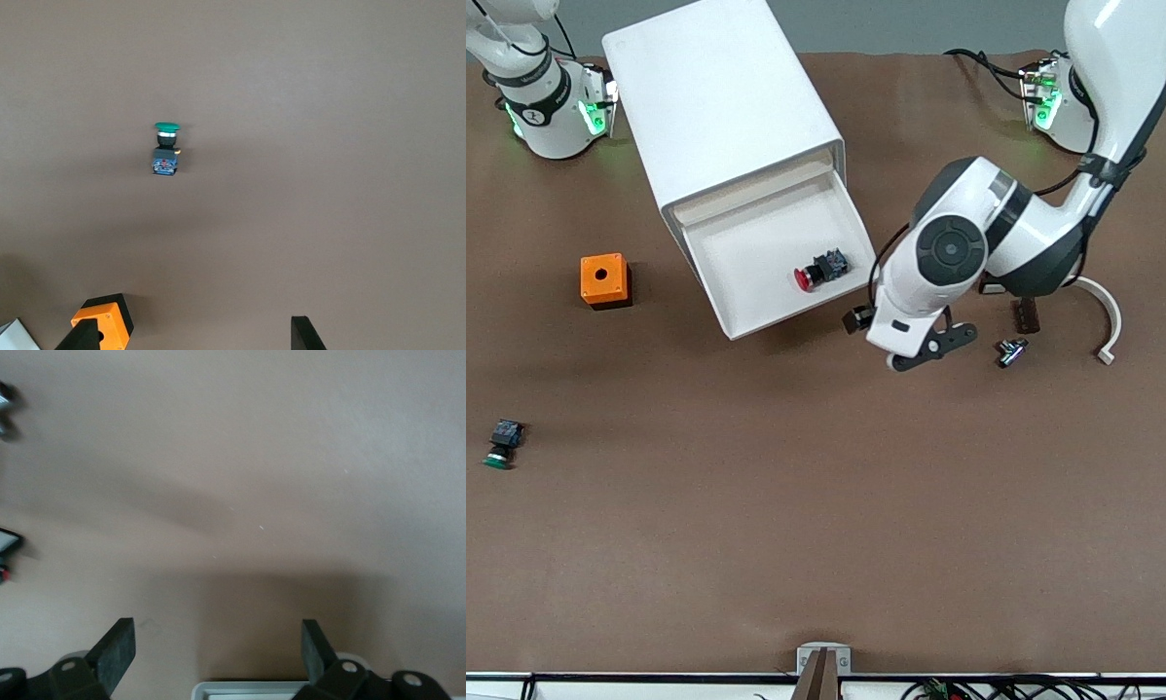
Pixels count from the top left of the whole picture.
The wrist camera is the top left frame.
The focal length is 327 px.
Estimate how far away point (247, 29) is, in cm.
47.5
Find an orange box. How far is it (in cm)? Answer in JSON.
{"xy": [104, 325], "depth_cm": 53.9}
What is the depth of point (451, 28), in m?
0.47
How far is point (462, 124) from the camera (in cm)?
49.9
